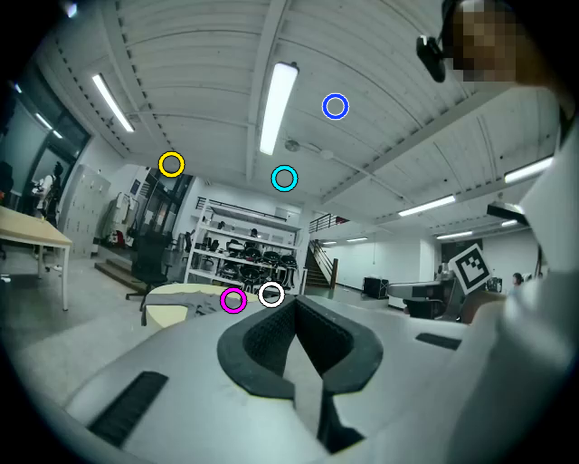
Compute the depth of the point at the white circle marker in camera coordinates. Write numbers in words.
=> Two hundred fifty-five centimetres
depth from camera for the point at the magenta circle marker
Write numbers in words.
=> Ninety-six centimetres
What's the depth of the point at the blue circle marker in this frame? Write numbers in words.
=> One hundred twenty-two centimetres
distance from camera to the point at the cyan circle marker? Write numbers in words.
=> Two hundred ninety-two centimetres
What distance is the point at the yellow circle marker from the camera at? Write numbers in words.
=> Two hundred thirty-eight centimetres
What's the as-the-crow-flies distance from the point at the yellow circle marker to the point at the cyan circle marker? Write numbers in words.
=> Two hundred seventy-four centimetres
